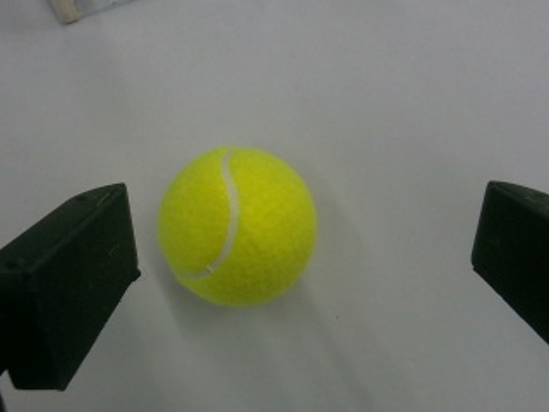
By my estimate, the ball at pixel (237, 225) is 131 mm from the camera.
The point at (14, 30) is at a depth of 236 mm.
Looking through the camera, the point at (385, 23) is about 259 mm away.
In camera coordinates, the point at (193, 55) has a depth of 237 mm.
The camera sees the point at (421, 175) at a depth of 214 mm.
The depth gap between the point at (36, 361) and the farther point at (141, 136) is 149 mm.
